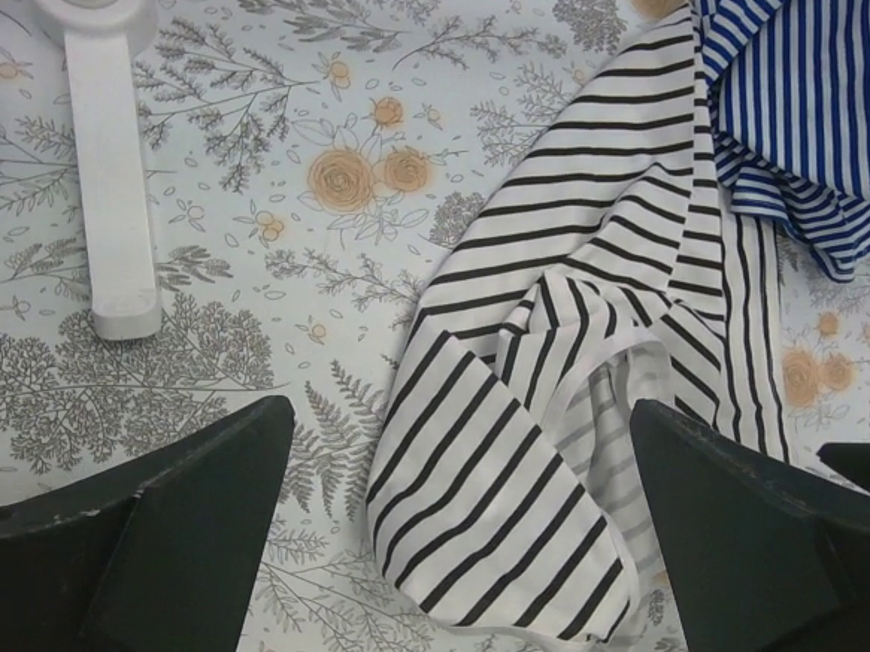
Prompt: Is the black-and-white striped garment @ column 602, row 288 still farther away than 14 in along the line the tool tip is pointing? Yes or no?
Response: No

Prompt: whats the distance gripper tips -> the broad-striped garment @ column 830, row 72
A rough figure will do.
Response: 40 cm

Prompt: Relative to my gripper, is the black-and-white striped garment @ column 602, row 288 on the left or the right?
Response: Right

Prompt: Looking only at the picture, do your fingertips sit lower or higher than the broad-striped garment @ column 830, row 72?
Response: Lower

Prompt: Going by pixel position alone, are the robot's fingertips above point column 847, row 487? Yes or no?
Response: Yes

